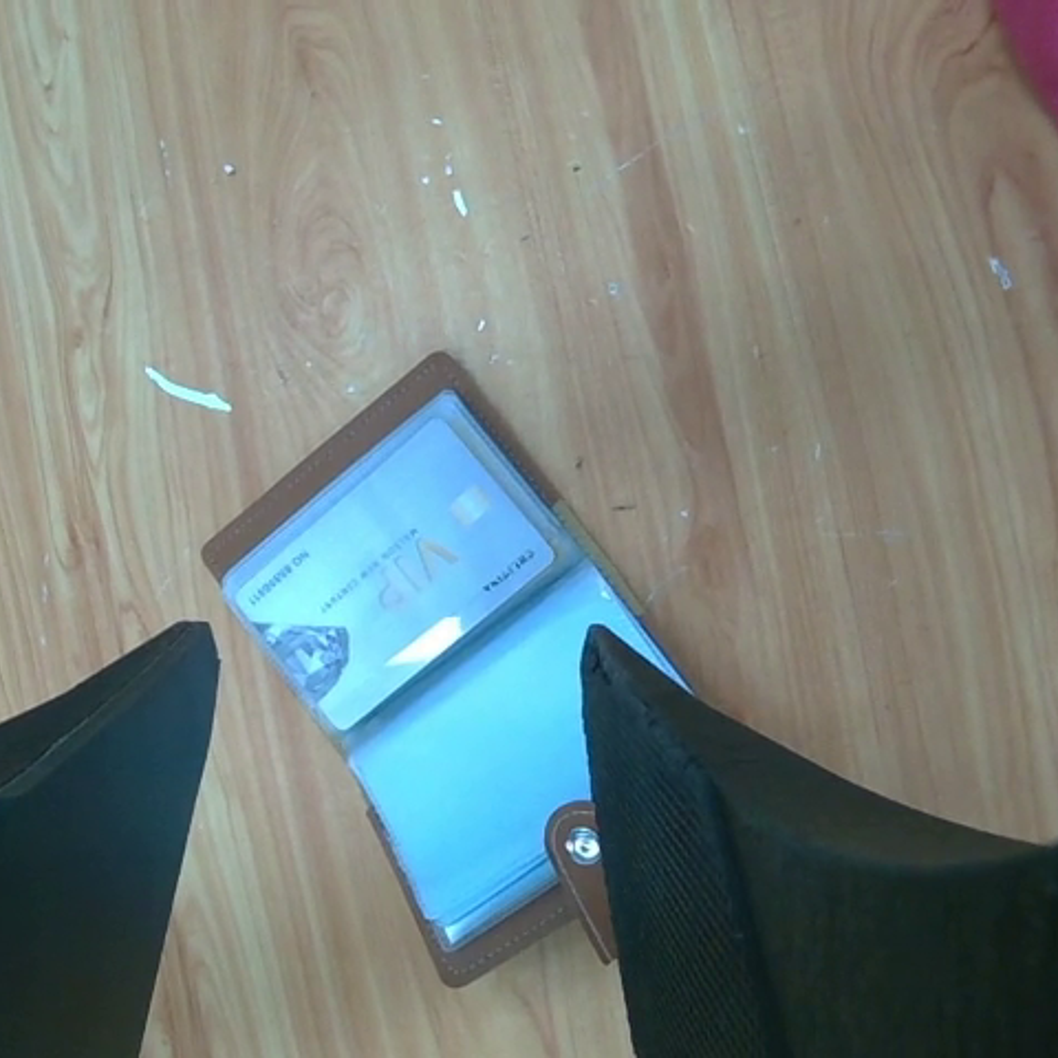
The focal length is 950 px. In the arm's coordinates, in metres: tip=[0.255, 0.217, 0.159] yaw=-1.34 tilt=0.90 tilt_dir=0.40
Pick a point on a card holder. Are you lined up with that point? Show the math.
Card holder: pixel (256, 560)
Where the gripper would land if lowered vertically: (495, 598)
Error right in the picture: about -0.075 m
Error up in the picture: about 0.010 m
Picture right, in the arm's axes = (cos(yaw), sin(yaw)) = (cos(-1.34), sin(-1.34)) = (0.229, -0.973)
Picture up, in the arm's axes = (-sin(yaw), cos(yaw)) = (0.973, 0.229)
Move = error right * picture right + error up * picture up = -0.075 * (0.229, -0.973) + 0.010 * (0.973, 0.229) = (-0.007, 0.075) m
Goal = tip + move = (0.255, 0.217) + (-0.007, 0.075) = (0.248, 0.292) m
Distance to move = sqrt((-0.007)^2 + 0.075^2) = 0.075 m
Lined up (within 0.02 m)? 0.075 >= 0.02, so no
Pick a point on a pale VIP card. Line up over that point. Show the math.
Pale VIP card: pixel (424, 549)
Where the gripper would land if lowered vertically: (495, 598)
Error right in the picture: about -0.020 m
Error up in the picture: about 0.014 m
Picture right, in the arm's axes = (cos(yaw), sin(yaw)) = (cos(-1.34), sin(-1.34)) = (0.229, -0.973)
Picture up, in the arm's axes = (-sin(yaw), cos(yaw)) = (0.973, 0.229)
Move = error right * picture right + error up * picture up = -0.020 * (0.229, -0.973) + 0.014 * (0.973, 0.229) = (0.009, 0.023) m
Goal = tip + move = (0.255, 0.217) + (0.009, 0.023) = (0.264, 0.240) m
Distance to move = sqrt(0.009^2 + 0.023^2) = 0.025 m
Lined up before the move (within 0.02 m)? 0.025 >= 0.02, so no
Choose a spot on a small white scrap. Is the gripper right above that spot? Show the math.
Small white scrap: pixel (177, 391)
Where the gripper would land if lowered vertically: (495, 598)
Error right in the picture: about -0.108 m
Error up in the picture: about 0.065 m
Picture right, in the arm's axes = (cos(yaw), sin(yaw)) = (cos(-1.34), sin(-1.34)) = (0.229, -0.973)
Picture up, in the arm's axes = (-sin(yaw), cos(yaw)) = (0.973, 0.229)
Move = error right * picture right + error up * picture up = -0.108 * (0.229, -0.973) + 0.065 * (0.973, 0.229) = (0.039, 0.120) m
Goal = tip + move = (0.255, 0.217) + (0.039, 0.120) = (0.294, 0.337) m
Distance to move = sqrt(0.039^2 + 0.120^2) = 0.126 m
Lined up (within 0.02 m)? 0.126 >= 0.02, so no
